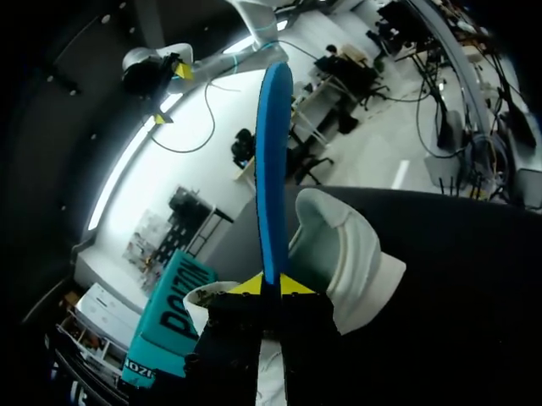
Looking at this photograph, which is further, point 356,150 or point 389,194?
point 356,150

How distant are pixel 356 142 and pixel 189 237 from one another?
2715 mm

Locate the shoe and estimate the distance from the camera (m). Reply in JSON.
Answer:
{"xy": [356, 263], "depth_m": 0.118}

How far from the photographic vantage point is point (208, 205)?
2.591m

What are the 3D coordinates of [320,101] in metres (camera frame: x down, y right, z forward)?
(-2.310, 1.062, 3.309)

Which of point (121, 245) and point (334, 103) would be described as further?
point (334, 103)

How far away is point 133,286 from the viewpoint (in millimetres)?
2473

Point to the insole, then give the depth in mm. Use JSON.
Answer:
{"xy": [273, 152], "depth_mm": 93}

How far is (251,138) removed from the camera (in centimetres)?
189.8

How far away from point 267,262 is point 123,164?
125.26 inches

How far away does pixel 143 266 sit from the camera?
8.691ft

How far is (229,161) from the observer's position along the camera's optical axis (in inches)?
116.03

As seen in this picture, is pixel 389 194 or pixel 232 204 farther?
pixel 232 204

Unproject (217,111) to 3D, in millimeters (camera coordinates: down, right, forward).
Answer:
(-1744, -985, 2787)

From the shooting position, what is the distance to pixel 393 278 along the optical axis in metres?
0.126

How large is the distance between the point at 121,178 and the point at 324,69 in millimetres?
4763

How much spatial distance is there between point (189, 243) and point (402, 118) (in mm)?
3330

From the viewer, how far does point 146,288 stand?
2.570m

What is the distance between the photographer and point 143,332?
176 mm
